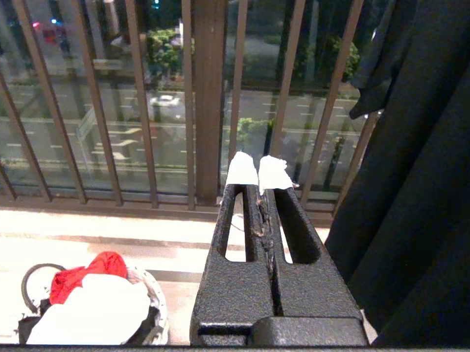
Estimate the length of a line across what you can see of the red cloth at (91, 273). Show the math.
Actual size ≈ 21.1 cm
Edges: (50, 290), (124, 261)
Size in pixels = √((124 - 50)² + (290 - 261)²) = 79 px
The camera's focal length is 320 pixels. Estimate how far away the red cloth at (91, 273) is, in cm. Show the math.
Depth = focal length · actual size / size in pixels = 320 · 21.1 / 79 = 85.5 cm
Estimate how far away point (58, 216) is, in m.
1.140
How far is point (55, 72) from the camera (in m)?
0.832
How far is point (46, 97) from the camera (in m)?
0.871
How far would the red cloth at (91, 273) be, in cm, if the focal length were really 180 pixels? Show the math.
Depth = focal length · actual size / size in pixels = 180 · 21.1 / 79 = 48.1 cm
